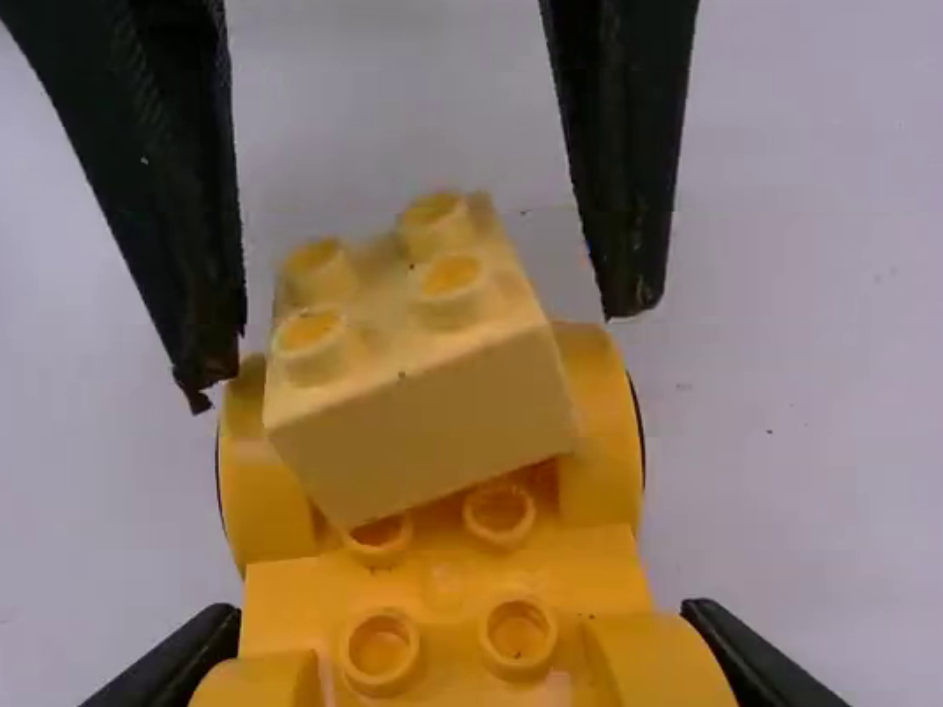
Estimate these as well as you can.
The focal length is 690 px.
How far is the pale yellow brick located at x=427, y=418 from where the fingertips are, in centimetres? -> 3.6
